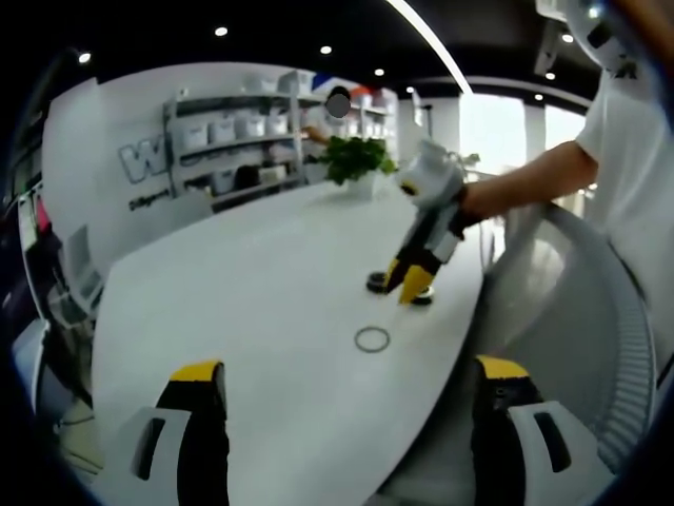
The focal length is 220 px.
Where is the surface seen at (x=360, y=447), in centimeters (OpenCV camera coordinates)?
(1.5, 17.4, 15.3)

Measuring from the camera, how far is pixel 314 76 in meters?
2.741

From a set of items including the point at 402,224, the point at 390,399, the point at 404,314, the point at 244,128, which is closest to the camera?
the point at 390,399

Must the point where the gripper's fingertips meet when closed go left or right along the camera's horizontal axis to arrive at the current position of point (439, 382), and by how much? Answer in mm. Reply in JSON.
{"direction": "right", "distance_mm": 103}

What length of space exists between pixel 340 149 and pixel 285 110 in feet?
7.913

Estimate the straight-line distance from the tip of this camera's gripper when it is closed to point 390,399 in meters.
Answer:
0.130

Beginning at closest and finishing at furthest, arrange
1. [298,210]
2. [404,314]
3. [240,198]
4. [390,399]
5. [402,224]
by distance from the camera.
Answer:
[390,399]
[404,314]
[402,224]
[298,210]
[240,198]

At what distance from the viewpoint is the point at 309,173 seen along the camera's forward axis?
1.499 metres

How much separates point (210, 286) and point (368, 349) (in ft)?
1.167

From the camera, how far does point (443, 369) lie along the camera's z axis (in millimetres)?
222

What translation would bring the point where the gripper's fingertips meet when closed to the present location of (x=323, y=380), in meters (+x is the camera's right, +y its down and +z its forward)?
(-0.027, 0.078, 0.113)

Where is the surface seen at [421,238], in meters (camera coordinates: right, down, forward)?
(0.105, -0.028, 0.292)

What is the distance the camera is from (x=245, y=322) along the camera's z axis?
1.046ft

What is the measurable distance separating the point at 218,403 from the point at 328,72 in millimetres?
4324

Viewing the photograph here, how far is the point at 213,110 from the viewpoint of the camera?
184.6 cm

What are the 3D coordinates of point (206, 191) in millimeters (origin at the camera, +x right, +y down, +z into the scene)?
(-1365, -674, 1854)

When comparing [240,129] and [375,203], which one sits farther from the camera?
[240,129]

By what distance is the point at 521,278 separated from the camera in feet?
0.852

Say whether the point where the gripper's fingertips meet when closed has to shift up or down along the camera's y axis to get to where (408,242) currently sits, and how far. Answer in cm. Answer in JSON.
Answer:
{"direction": "up", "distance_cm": 8.1}

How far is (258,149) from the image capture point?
102.94 inches

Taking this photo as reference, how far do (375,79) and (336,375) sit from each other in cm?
530.3

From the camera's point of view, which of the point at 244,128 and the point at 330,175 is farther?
the point at 244,128

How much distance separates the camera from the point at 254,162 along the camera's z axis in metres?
2.652

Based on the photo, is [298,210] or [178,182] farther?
[178,182]

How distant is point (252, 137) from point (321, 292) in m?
2.234

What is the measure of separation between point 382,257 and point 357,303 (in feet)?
0.526

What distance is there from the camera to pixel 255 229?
2.389ft
